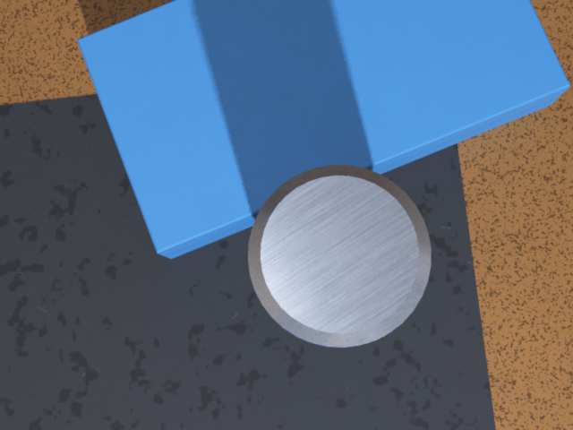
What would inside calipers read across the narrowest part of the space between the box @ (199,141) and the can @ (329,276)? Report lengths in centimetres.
1.0 cm
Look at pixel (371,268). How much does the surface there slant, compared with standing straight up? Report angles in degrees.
90 degrees
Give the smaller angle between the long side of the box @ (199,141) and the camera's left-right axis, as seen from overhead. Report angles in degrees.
22 degrees
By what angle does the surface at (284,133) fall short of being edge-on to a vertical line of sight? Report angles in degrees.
90 degrees
